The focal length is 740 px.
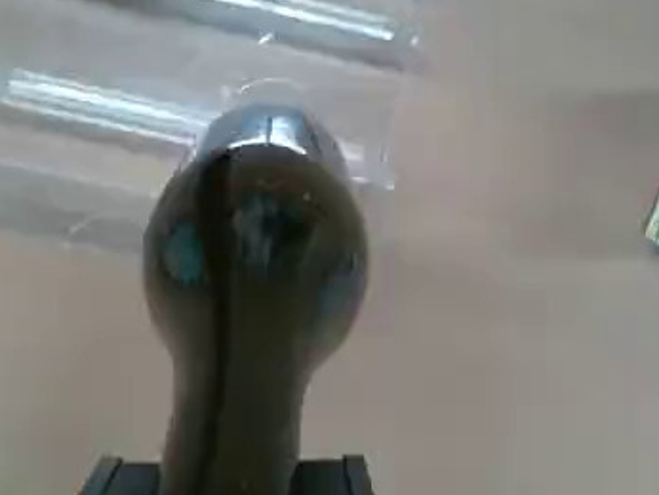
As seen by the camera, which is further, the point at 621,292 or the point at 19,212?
the point at 621,292

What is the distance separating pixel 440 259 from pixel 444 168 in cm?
7.1

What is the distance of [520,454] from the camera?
0.63 meters

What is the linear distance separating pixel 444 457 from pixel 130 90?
1.279ft

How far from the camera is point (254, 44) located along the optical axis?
526 millimetres

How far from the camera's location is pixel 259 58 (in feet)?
1.73

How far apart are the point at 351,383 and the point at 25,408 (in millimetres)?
269

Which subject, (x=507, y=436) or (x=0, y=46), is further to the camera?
(x=507, y=436)

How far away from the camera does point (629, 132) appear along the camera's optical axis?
560 mm

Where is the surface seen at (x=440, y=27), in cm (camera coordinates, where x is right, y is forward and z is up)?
(7.8, 53.2, 15.6)

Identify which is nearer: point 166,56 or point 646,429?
point 166,56

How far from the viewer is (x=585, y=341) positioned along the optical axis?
0.60 m

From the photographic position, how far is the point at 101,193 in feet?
1.79

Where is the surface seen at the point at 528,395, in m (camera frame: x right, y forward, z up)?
(0.162, 0.612, -0.121)

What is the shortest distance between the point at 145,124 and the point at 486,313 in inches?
11.82

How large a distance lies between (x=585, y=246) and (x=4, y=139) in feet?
1.47

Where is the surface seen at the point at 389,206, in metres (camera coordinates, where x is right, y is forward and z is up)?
(0.044, 0.563, 0.031)

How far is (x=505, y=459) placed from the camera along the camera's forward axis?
628 millimetres

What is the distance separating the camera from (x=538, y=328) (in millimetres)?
597

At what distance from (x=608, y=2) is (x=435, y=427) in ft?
1.15

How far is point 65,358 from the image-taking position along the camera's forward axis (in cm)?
57.9
